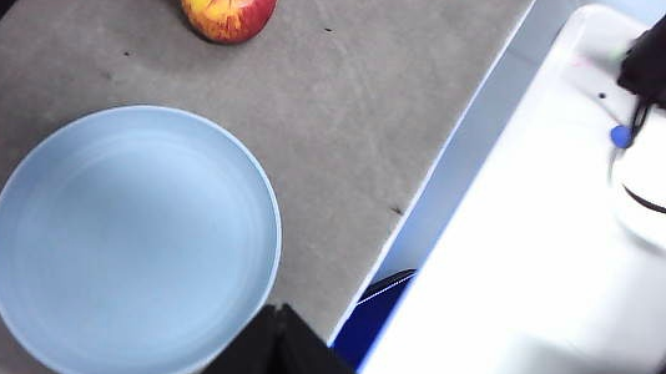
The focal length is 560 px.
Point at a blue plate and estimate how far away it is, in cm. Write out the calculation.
Position in the image: (135, 233)
Edges: (27, 349), (236, 140)
Size in the image = √((236 − 27)² + (349 − 140)²) = 296 px
Actual size ≈ 20.0 cm
Distance = focal length × actual size ÷ size in the image = 560 × 20.0 ÷ 296 = 37.8 cm
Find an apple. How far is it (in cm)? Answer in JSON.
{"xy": [230, 5], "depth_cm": 41.7}
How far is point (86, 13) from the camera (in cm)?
46.8
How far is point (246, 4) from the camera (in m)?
0.418
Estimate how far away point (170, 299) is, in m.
0.398
